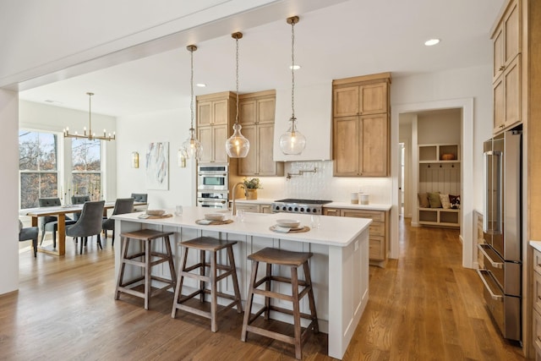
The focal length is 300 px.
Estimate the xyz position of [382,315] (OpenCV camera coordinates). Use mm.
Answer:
(1065, 1287, 2822)

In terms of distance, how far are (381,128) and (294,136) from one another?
2161 mm

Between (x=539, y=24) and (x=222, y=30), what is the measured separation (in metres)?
2.28

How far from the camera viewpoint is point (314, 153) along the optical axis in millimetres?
4922

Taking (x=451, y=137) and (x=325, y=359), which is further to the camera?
(x=451, y=137)

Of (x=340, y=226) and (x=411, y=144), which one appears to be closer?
(x=340, y=226)

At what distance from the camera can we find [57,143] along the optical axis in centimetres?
666

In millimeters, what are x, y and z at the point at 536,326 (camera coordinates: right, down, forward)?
(1848, 1017, 2062)

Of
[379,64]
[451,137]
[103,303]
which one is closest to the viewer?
[103,303]

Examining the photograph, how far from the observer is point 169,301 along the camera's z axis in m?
3.12

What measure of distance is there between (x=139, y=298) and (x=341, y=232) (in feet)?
7.46

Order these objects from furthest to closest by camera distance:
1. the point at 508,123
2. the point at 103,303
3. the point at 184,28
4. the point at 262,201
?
the point at 262,201, the point at 103,303, the point at 508,123, the point at 184,28

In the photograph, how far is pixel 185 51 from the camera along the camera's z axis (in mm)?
3682

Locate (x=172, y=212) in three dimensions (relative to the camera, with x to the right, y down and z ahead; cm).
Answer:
(-118, 38, 354)

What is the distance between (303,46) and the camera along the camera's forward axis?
3.51 meters

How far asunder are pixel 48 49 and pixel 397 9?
3383 mm

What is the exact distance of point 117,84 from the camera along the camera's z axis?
5.05 m

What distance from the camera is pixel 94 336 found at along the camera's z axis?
242 centimetres

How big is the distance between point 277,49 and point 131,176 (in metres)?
5.69

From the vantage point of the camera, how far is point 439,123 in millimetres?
7594

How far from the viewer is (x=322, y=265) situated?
8.30 feet

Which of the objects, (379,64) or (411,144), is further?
(411,144)

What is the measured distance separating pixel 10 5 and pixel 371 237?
5223 mm
